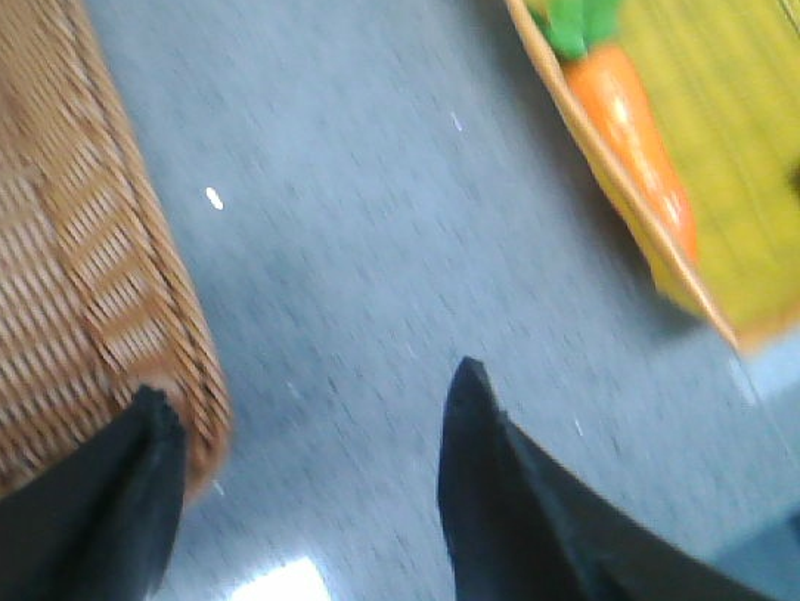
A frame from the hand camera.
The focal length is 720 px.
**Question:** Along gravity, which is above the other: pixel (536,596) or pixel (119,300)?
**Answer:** Pixel (536,596) is higher.

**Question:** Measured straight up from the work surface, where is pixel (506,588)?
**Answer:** It's 257 mm up.

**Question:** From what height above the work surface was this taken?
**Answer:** It's 349 mm up.

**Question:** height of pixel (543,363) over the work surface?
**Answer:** It's 0 mm up.

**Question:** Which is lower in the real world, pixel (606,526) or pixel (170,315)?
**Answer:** It's pixel (170,315).

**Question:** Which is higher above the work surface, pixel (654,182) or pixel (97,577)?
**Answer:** Pixel (97,577) is higher.

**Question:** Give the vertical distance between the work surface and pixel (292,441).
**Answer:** It's 0 mm up.

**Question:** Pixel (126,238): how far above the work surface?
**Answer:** Its height is 55 mm.

